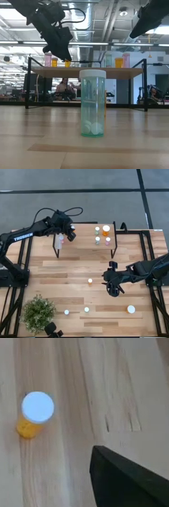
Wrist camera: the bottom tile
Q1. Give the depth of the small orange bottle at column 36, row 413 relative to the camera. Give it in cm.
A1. Looks like 23.3 cm.

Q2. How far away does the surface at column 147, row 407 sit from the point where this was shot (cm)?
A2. Looks like 34.2 cm.

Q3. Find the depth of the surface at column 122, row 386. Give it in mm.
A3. The surface at column 122, row 386 sits about 341 mm away.

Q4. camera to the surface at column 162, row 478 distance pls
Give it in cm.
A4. The surface at column 162, row 478 sits about 8.6 cm away.

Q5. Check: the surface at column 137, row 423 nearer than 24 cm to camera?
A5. no

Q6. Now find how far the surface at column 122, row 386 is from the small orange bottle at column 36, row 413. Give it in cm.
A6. Roughly 13.8 cm in a straight line.

